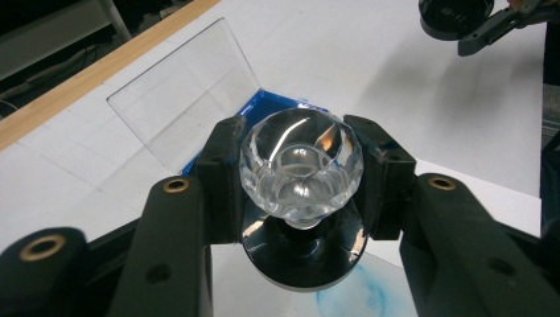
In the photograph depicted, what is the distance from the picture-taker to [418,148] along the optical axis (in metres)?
0.27

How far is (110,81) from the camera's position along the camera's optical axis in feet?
1.28

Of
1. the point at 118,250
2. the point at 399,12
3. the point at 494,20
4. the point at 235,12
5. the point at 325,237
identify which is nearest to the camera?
the point at 118,250

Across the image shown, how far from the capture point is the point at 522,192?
0.23 m

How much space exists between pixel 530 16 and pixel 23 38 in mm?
1831

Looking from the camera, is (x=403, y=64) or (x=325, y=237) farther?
(x=403, y=64)

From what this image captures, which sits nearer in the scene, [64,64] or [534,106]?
[534,106]

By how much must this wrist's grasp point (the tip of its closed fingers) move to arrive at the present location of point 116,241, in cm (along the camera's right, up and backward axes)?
(-4.5, -2.5, 3.8)

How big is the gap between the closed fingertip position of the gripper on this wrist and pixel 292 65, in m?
0.29

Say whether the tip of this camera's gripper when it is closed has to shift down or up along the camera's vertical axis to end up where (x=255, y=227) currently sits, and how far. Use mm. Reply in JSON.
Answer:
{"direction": "down", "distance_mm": 30}

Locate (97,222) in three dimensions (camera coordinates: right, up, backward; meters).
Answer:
(-0.160, -0.055, -0.248)

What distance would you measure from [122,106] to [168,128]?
0.163 ft

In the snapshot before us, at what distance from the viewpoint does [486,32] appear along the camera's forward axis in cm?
22.6

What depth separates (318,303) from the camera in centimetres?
19.3

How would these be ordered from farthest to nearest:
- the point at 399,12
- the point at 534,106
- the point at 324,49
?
the point at 399,12 → the point at 324,49 → the point at 534,106

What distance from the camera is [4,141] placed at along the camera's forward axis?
35.1 centimetres

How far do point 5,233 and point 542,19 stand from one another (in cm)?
47.7

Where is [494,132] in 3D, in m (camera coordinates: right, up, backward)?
(0.206, 0.025, -0.274)

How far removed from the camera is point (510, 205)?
0.23 meters

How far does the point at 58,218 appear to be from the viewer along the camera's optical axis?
0.836ft

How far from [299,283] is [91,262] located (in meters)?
0.06

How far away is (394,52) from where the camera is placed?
37.3 cm

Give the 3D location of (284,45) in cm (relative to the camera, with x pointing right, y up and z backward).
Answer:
(0.6, 16.2, -40.9)

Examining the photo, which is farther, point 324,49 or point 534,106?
point 324,49

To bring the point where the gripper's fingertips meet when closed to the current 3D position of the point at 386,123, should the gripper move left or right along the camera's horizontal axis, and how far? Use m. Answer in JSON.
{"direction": "right", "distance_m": 0.104}

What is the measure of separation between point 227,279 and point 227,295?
1.1 centimetres

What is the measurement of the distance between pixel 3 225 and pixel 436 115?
16.68 inches
